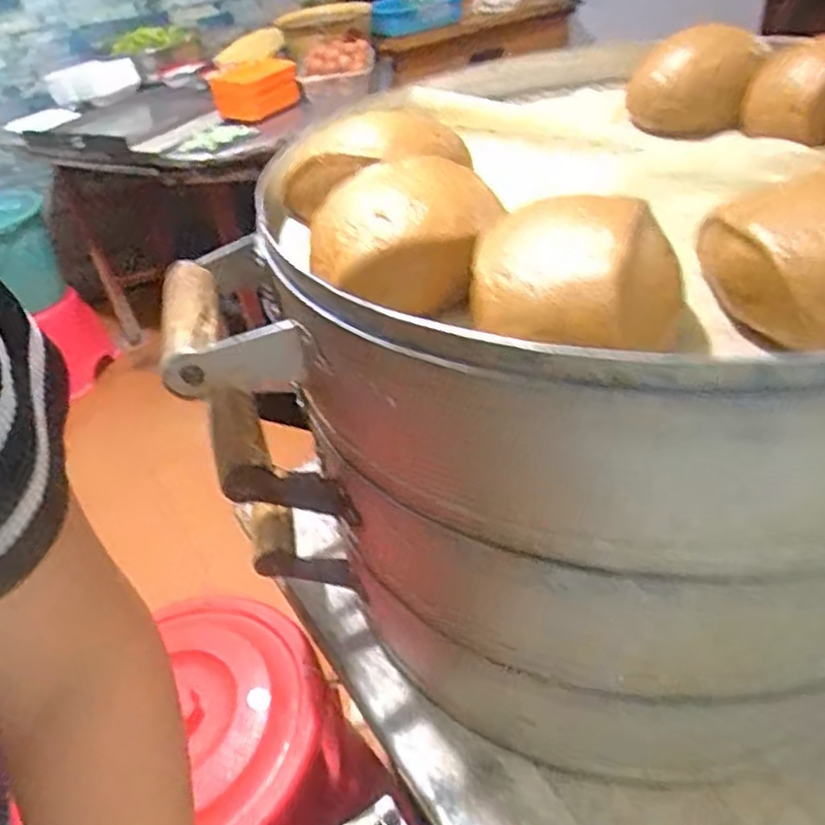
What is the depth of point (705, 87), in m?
0.492
